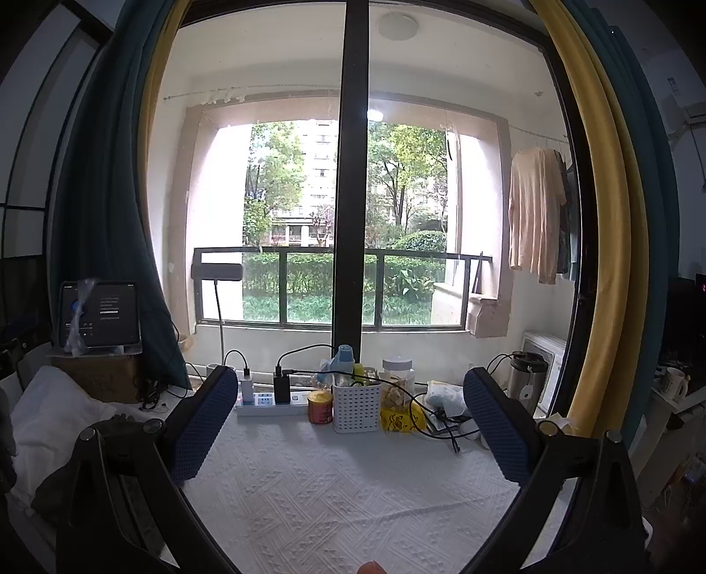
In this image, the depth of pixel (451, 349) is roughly 203.7 centimetres.
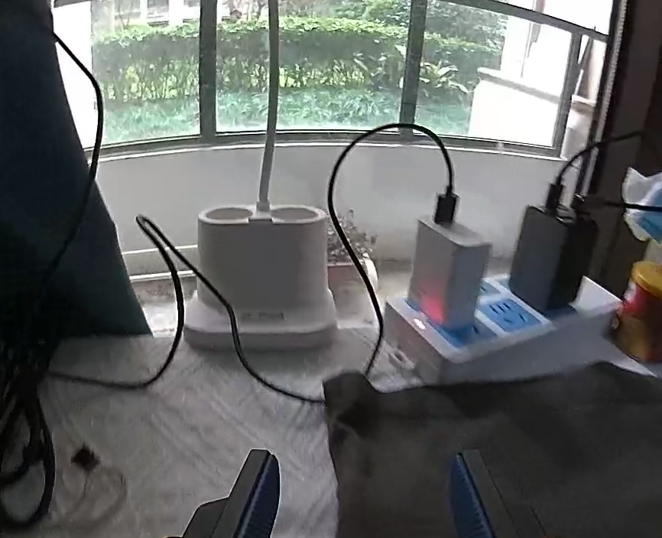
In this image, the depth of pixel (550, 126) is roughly 195.3 centimetres.
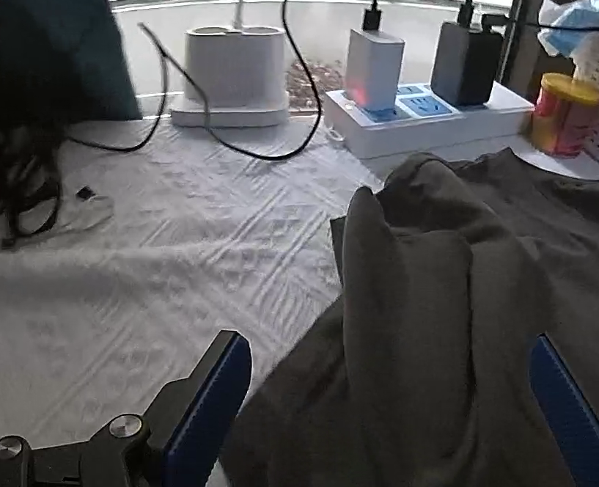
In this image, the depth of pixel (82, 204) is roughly 27.0 centimetres.
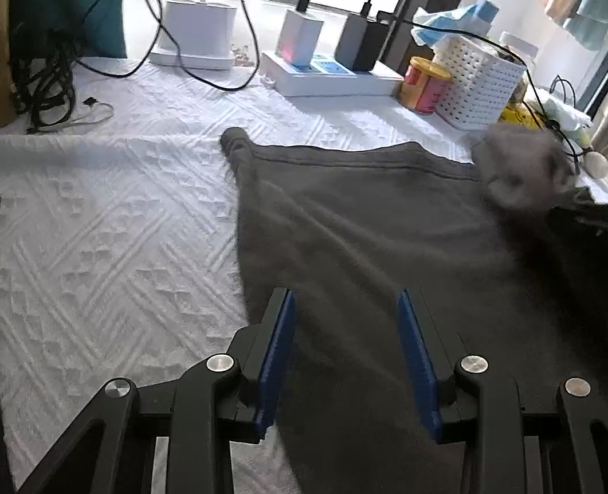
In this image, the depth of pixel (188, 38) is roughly 33.5 centimetres.
